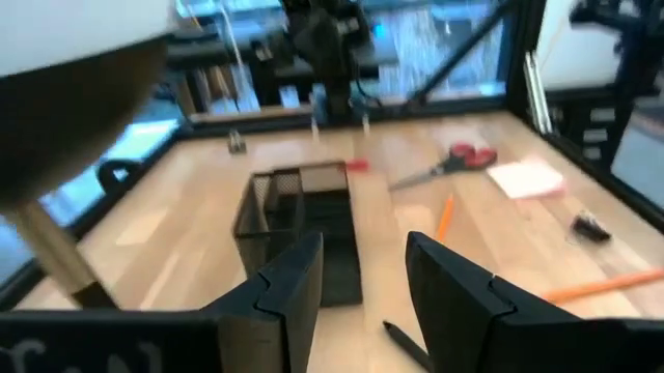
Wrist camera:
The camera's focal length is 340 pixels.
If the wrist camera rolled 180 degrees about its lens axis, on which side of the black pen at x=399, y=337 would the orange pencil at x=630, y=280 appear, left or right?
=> left
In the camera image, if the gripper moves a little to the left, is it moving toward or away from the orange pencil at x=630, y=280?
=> away from
